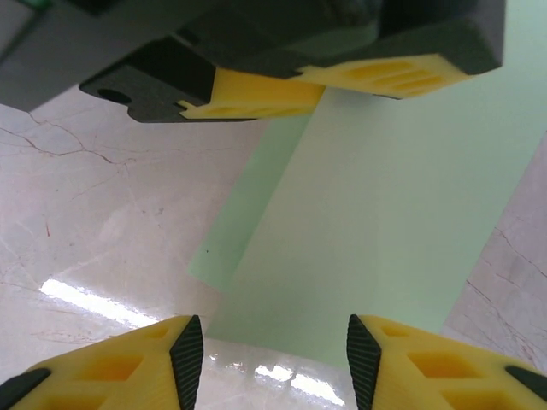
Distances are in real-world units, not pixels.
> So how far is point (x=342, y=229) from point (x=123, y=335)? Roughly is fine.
approximately 85 mm
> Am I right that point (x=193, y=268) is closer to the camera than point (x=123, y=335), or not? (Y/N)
N
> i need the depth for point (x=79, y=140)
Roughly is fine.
approximately 127 mm
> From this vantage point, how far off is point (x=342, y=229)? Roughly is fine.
approximately 132 mm
